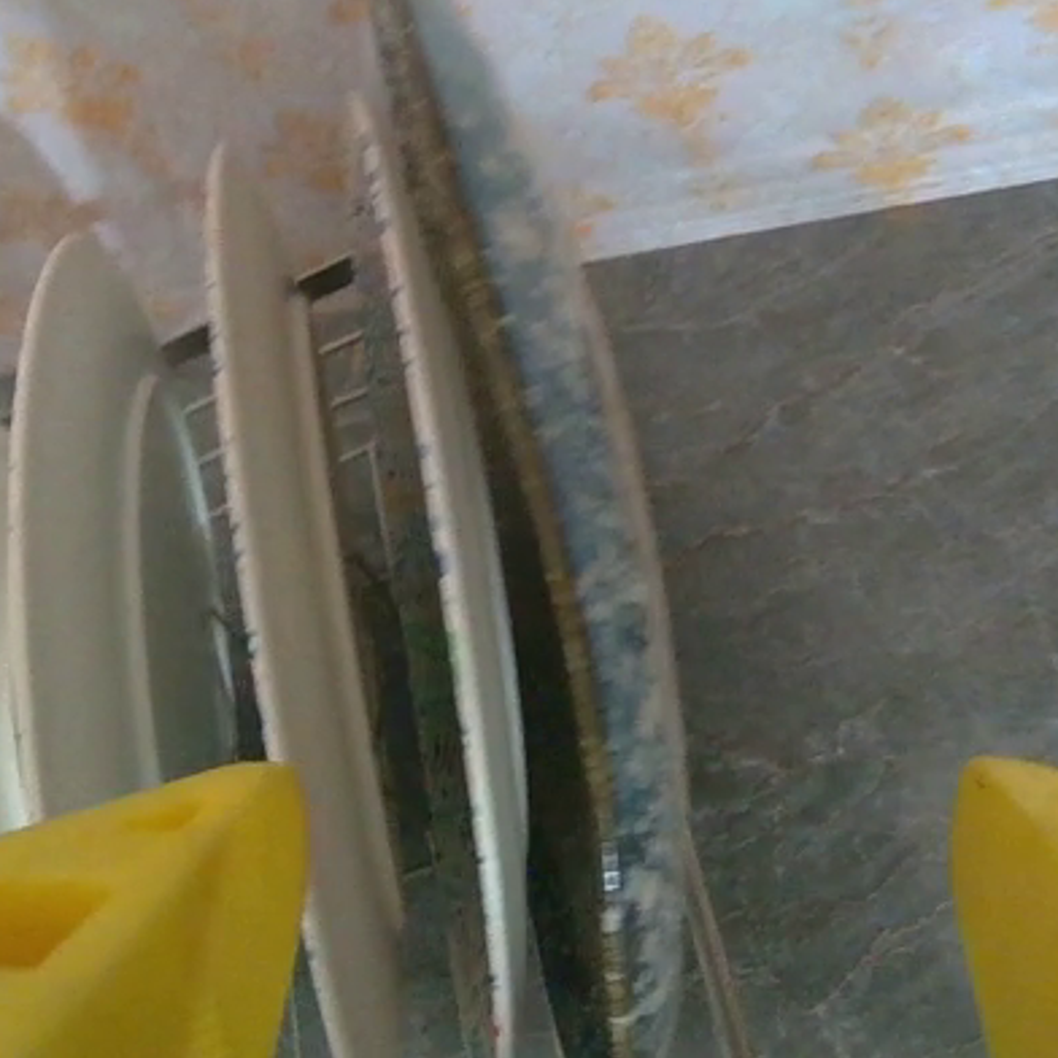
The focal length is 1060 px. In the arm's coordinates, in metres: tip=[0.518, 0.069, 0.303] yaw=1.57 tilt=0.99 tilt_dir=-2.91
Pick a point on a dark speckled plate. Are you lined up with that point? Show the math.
Dark speckled plate: at (560, 476)
Going straight down, the gripper lands at: (925, 930)
Offset right in the picture ≈ -0.018 m
Offset up in the picture ≈ 0.046 m
Picture right, in the arm's axes = (cos(yaw), sin(yaw)) = (cos(1.57), sin(1.57)) = (0.001, 1.000)
Picture up, in the arm's axes = (-sin(yaw), cos(yaw)) = (-1.000, 0.001)
Move = offset right × picture right + offset up × picture up = -0.018 × (0.001, 1.000) + 0.046 × (-1.000, 0.001) = (-0.046, -0.018) m
New position = tip + move = (0.518, 0.069) + (-0.046, -0.018) = (0.472, 0.051) m
Length of the move = √((-0.046)² + (-0.018)²) = 0.049 m
Lined up (within 0.02 m)? 0.049 ≥ 0.02, so no
